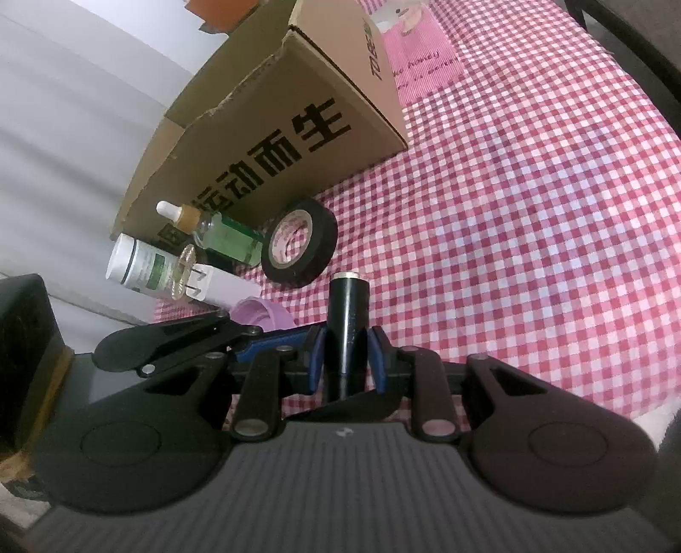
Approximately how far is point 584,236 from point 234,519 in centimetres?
15.9

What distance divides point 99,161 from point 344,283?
4.682 feet

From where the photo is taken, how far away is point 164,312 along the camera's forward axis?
390 mm

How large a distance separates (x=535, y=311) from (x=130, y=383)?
0.626 feet

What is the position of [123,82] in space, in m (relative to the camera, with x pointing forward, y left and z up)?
(1.100, 1.102, 0.894)

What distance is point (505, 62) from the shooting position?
0.171m

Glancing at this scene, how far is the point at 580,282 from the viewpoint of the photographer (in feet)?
0.367

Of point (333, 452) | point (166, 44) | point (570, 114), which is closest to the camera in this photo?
point (333, 452)

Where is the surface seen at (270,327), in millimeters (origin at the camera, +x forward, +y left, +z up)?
(224, 54, -48)

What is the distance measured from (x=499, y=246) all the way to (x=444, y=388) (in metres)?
0.095

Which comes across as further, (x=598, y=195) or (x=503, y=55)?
(x=503, y=55)

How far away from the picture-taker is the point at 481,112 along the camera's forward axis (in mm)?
173

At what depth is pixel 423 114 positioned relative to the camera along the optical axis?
0.674ft

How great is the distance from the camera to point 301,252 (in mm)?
214

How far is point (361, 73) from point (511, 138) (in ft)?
0.328

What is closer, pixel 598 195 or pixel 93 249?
pixel 598 195

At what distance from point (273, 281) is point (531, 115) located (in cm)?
20.4

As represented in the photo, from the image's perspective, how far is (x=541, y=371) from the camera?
110 mm

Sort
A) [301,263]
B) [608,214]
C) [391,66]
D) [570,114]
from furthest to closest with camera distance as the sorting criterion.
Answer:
[391,66], [301,263], [570,114], [608,214]

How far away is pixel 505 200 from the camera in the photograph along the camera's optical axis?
14.8 centimetres

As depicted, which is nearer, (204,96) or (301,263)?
(301,263)

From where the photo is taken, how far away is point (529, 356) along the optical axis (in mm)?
116

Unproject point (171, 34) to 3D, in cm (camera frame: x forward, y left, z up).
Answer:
(111.0, 87.2, 114.7)
